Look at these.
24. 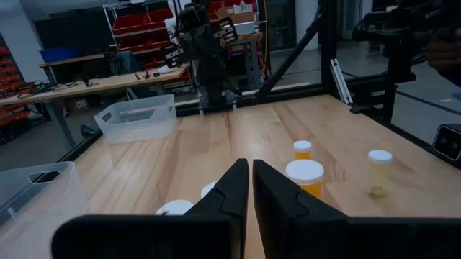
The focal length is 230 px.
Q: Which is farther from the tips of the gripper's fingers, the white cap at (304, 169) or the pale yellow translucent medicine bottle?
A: pale yellow translucent medicine bottle
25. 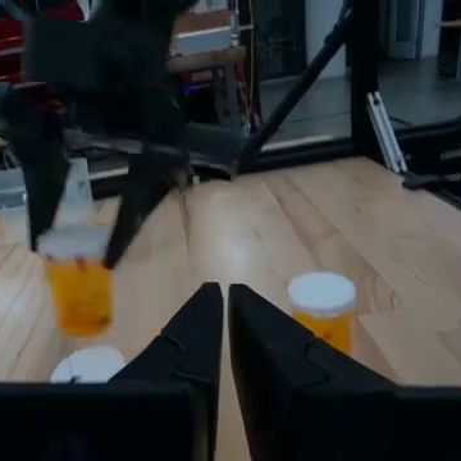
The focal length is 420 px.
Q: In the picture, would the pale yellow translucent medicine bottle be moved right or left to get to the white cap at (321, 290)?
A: right
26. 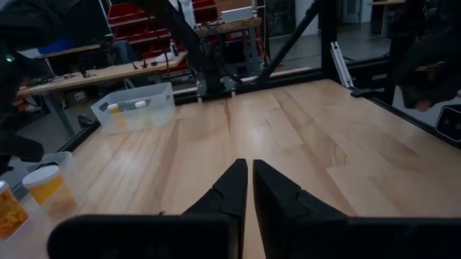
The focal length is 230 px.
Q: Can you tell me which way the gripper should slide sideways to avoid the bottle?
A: right
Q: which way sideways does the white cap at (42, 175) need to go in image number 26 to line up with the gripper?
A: right
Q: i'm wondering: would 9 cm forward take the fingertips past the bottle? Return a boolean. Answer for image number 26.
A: false
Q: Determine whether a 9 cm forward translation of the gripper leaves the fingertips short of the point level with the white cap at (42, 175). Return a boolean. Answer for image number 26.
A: true
